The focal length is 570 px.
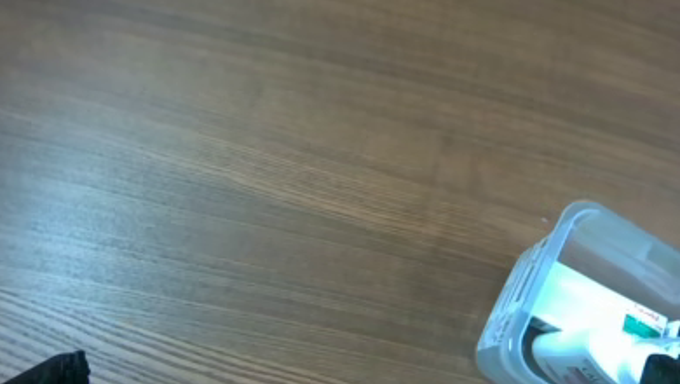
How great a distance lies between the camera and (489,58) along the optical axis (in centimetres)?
52.8

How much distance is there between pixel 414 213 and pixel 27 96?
12.80 inches

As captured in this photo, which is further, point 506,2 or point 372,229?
point 506,2

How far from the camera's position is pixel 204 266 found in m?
0.431

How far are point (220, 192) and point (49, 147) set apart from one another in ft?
0.446

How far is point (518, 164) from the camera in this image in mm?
494

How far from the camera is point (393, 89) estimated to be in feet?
1.655

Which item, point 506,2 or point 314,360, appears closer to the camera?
point 314,360

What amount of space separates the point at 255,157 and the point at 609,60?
1.184 ft

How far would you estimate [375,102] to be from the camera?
497 mm

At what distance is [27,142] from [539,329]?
1.383 feet

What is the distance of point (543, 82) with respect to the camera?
52.7cm

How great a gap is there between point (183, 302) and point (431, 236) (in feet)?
0.650

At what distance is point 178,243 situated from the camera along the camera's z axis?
435mm

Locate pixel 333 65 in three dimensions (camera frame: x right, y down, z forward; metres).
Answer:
(-0.005, -0.113, 0.506)

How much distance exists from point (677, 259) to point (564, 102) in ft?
0.609

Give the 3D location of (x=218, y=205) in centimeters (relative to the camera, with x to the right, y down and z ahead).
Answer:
(-9.4, 1.0, 44.9)

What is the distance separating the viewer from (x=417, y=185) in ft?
1.558

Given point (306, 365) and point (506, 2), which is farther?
point (506, 2)

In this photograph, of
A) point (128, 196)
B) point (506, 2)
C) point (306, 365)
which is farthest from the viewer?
point (506, 2)

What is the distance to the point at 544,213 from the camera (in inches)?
18.90

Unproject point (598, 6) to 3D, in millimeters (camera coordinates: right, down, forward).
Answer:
(268, -193, 568)

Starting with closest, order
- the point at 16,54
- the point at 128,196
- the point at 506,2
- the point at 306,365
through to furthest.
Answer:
1. the point at 306,365
2. the point at 128,196
3. the point at 16,54
4. the point at 506,2
